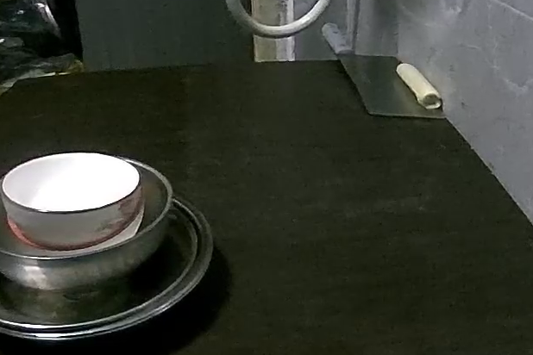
1. In a left-right mirrored copy of this photo, which side shows the white bowl near column 72, row 200, right or left?
right
2. If a grasp were aimed at the exact centre of this view, on which side of the steel bowl near column 48, row 270 would the gripper close, left or right?
right
3. Scanning sideways across the image, starting from which edge, right or left, would the steel bowl near column 48, row 270 turn up sooner?
left
4. After a vertical flip (top swapped with bottom), which half of the image would the white bowl near column 72, row 200 be in, left or right?
left
